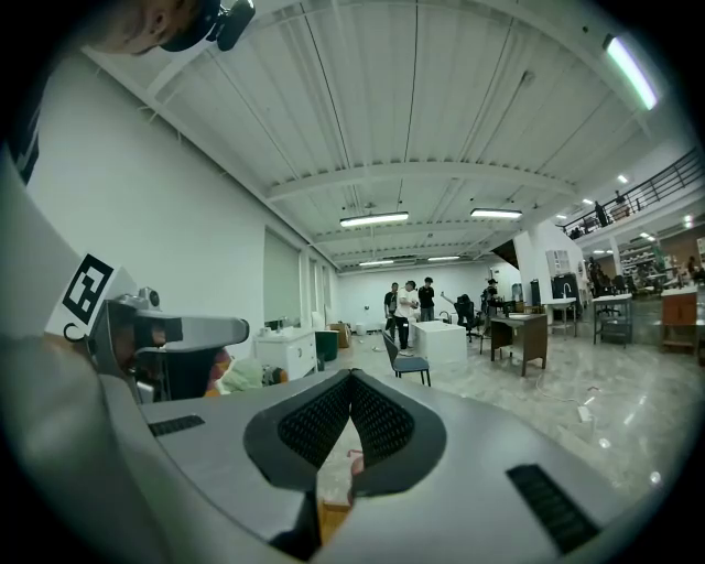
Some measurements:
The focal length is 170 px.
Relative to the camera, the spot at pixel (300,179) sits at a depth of 200cm.
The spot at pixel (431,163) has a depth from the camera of 175cm.
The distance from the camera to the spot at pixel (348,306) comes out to 495cm.
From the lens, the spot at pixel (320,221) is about 331cm away.
